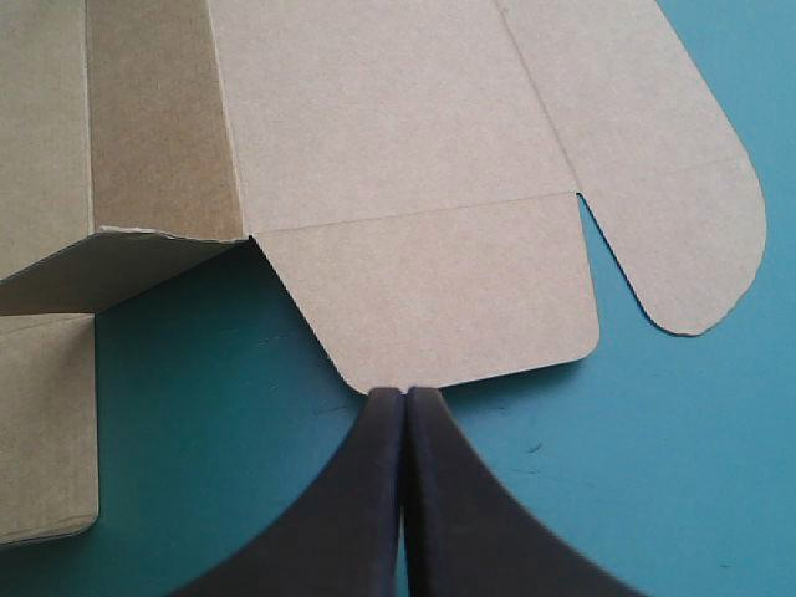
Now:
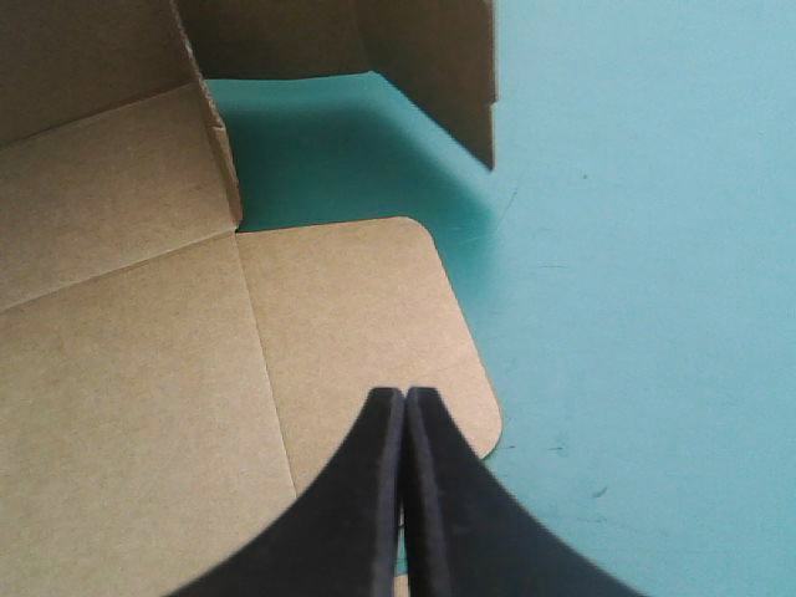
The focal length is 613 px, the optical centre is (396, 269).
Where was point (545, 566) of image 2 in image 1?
on the gripper
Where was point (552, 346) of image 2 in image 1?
[501, 318]
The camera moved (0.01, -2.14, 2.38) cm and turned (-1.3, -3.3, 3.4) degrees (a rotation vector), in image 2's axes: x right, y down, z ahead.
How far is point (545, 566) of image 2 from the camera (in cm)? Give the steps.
In image 1: it moves with the camera, so can't triangulate
Estimated depth ≈ 6.5 cm
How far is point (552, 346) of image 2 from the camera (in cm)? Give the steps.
In image 1: (501, 318)
Lens distortion: small
Corrected for the turn = (501, 318) rotated by (1.3, 3.3, -3.4) degrees = (540, 297)
Parallax in y = 297 - 346 = -49 px
Pixels from centre = 297 - 269 = 28 px
Depth = (focal length * move down - pixels from centre * move ahead) / parallax = (613 * (-2.14) - 28 * 2.38) / (-49) = (-1311.82 - 66.64) / (-49) = -1378.46 / (-49) = 28.1 cm
